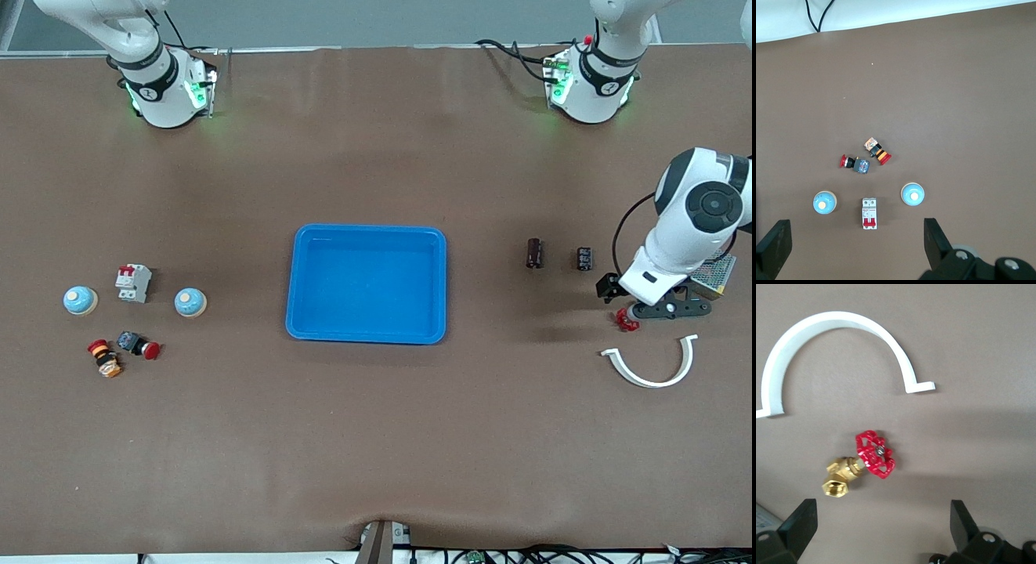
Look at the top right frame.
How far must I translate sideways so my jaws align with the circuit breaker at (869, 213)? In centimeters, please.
0.7 to the right
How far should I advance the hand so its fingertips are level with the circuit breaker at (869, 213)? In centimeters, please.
39.0
